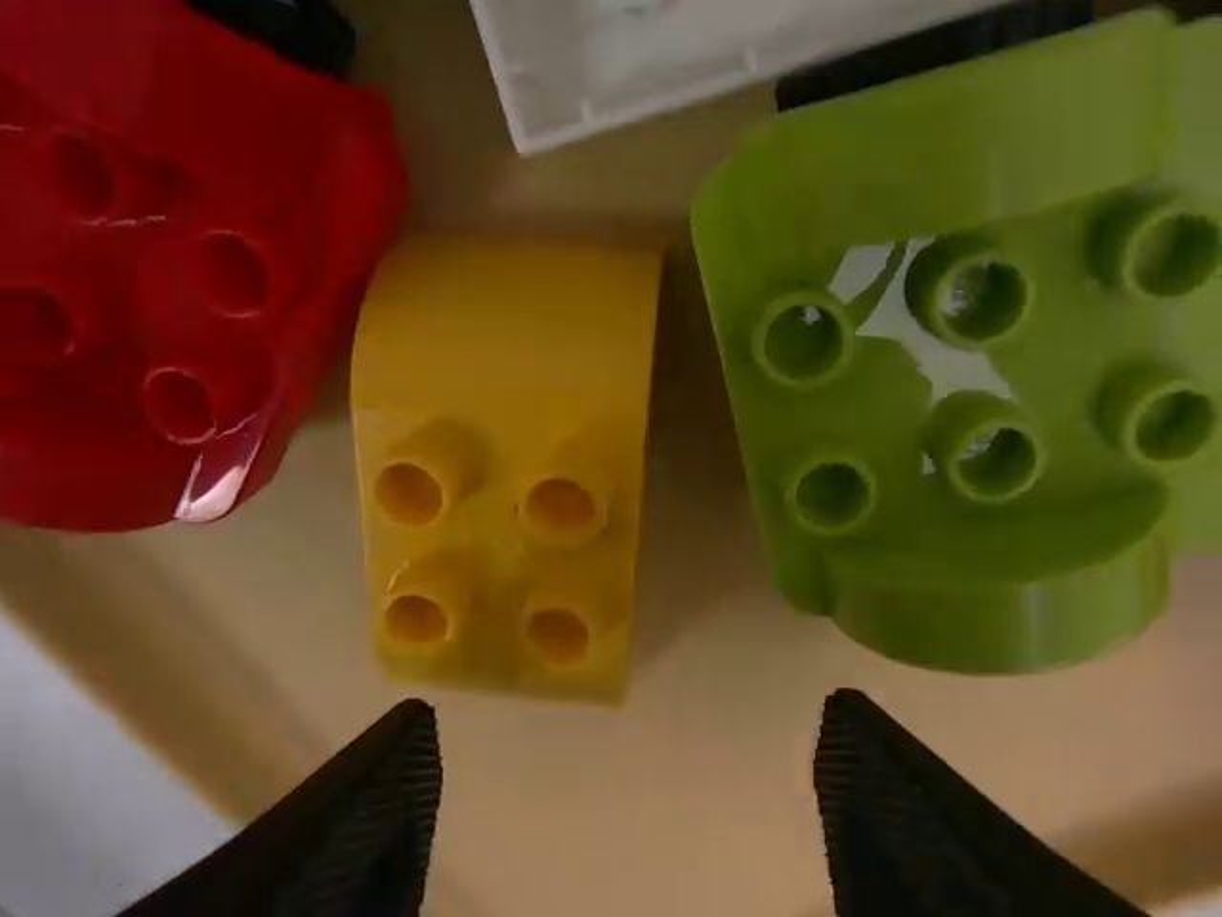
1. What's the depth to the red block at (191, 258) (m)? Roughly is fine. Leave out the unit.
0.07
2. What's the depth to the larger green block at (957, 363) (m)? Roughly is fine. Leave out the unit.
0.07
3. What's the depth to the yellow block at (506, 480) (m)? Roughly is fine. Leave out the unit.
0.08
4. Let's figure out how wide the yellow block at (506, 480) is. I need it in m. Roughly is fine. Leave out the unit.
0.03
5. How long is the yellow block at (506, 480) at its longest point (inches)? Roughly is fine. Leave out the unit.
2
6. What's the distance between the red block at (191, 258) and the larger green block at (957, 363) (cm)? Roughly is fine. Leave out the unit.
7
